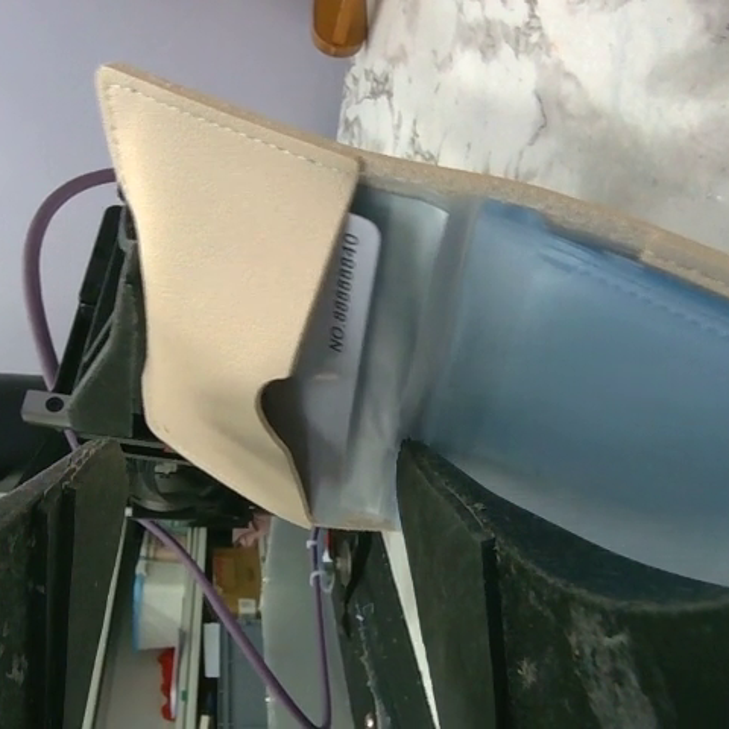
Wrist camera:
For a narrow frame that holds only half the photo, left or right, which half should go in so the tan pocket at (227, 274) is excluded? right
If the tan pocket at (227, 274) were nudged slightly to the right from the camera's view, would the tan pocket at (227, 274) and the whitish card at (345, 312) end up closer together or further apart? closer together
